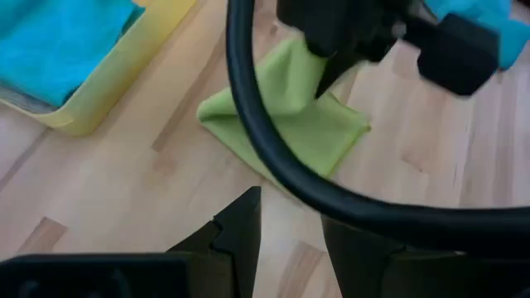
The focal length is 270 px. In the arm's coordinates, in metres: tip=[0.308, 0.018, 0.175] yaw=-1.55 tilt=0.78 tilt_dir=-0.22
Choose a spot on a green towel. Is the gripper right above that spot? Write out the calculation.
Green towel: at (320, 127)
Where the gripper would land: (238, 238)
Error right in the picture ≈ 0.092 m
Error up in the picture ≈ 0.129 m
Picture right, in the arm's axes = (cos(yaw), sin(yaw)) = (cos(-1.55), sin(-1.55)) = (0.021, -1.000)
Picture up, in the arm's axes = (-sin(yaw), cos(yaw)) = (1.000, 0.021)
Move = error right × picture right + error up × picture up = 0.092 × (0.021, -1.000) + 0.129 × (1.000, 0.021) = (0.131, -0.089) m
Goal = tip + move = (0.308, 0.018) + (0.131, -0.089) = (0.439, -0.071) m
Distance to move = √(0.131² + (-0.089)²) = 0.158 m
Lined up (within 0.02 m)? 0.158 ≥ 0.02, so no
